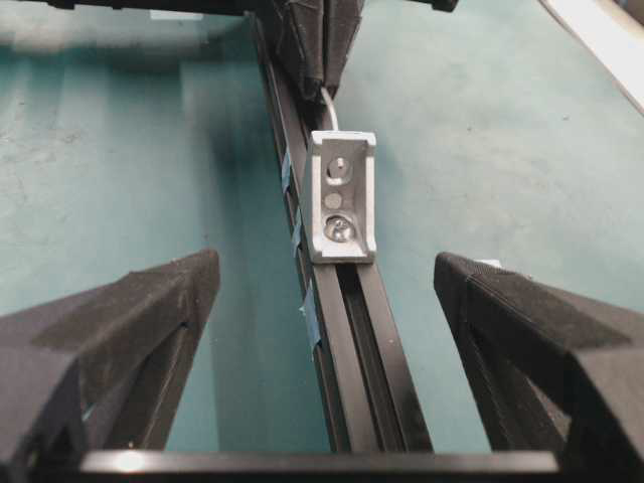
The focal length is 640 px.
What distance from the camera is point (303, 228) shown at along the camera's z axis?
0.662 feet

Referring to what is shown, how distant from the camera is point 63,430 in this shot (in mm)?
88

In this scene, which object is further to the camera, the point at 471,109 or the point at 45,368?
the point at 471,109

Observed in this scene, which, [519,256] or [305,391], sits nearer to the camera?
[305,391]

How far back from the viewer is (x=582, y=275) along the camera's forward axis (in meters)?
0.25

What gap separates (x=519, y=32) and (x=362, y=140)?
0.27 m

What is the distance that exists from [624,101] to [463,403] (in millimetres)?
240

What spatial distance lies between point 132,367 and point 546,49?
1.183ft

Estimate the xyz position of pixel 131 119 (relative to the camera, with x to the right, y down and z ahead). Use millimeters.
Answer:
(-80, -52, 284)

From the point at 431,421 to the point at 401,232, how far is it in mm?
83

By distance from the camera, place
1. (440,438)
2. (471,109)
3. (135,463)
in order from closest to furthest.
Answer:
(135,463) → (440,438) → (471,109)

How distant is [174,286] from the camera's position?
0.13 metres

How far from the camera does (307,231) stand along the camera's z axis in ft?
0.64

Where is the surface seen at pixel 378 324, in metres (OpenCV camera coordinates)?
(0.019, 0.024, 0.175)

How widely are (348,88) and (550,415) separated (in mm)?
233

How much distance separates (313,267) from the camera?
0.19 m

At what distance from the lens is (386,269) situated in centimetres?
24.1

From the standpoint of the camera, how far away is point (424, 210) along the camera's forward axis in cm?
26.7

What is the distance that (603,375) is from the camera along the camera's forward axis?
0.09 m

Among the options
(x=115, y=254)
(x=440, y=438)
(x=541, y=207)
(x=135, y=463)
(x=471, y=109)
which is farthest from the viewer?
(x=471, y=109)

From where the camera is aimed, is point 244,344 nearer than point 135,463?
No

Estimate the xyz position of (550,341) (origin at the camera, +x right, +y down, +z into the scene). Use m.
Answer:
(0.038, 0.017, 0.102)
